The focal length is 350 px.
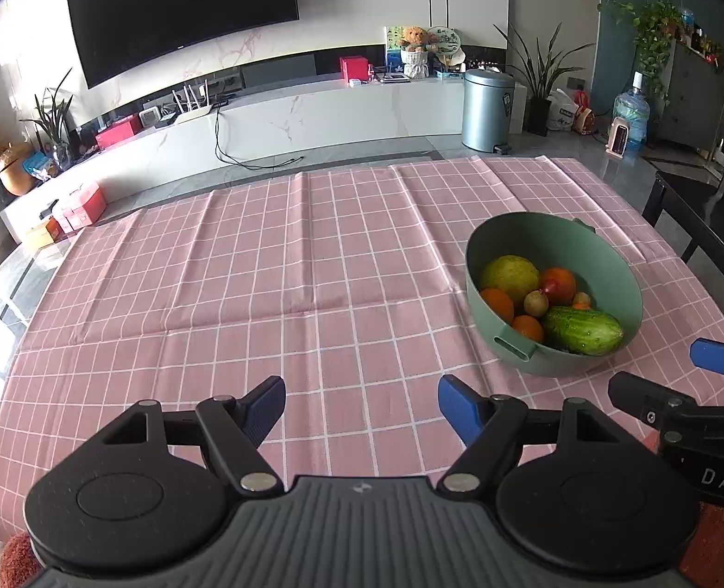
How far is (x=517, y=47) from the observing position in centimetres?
152.6

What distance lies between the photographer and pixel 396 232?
18.79 inches

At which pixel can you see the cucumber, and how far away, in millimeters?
[584, 330], 221 millimeters

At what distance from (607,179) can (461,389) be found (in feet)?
6.276

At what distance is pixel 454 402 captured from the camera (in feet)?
0.401

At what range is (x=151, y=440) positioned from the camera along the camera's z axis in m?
0.069

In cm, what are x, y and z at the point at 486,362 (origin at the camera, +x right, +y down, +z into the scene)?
(12.5, 6.8, 32.7)

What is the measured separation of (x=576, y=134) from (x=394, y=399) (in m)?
2.363

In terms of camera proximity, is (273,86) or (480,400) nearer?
(480,400)

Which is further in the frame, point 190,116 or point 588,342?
point 190,116

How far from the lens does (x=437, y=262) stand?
0.424 metres

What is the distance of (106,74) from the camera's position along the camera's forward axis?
1.165 m

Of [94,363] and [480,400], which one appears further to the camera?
[94,363]

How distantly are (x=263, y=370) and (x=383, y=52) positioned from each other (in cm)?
187.9

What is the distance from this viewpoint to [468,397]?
113 millimetres

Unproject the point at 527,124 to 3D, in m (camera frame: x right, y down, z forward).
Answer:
(1.001, -1.033, 1.740)

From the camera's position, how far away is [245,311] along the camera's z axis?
0.391 meters

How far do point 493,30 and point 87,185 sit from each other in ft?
8.179
